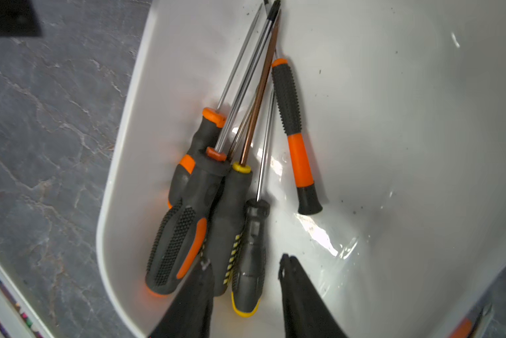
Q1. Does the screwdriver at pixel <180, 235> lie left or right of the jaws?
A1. Left.

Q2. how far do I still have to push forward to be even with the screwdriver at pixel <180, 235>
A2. 3.9 centimetres.

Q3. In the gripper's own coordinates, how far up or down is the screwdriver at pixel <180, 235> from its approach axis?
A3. Down by 2.1 centimetres.

